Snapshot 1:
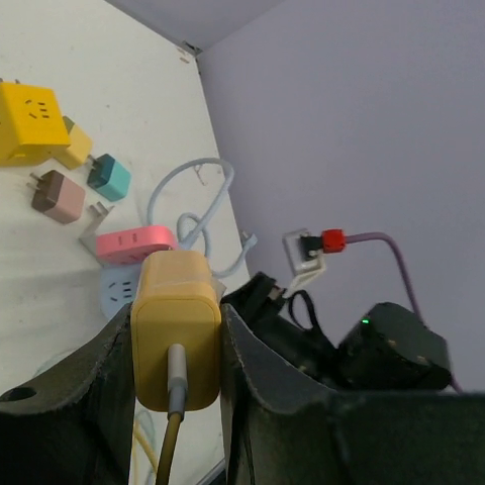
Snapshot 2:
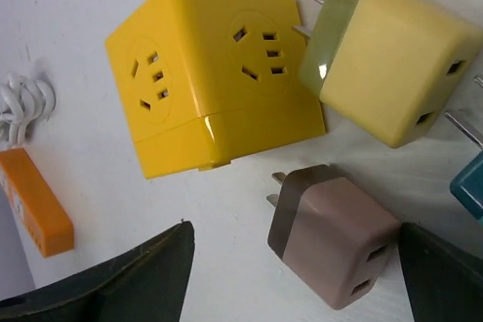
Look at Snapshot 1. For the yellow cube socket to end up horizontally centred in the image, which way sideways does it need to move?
Right.
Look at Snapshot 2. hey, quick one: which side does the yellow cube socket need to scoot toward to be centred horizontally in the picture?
Left.
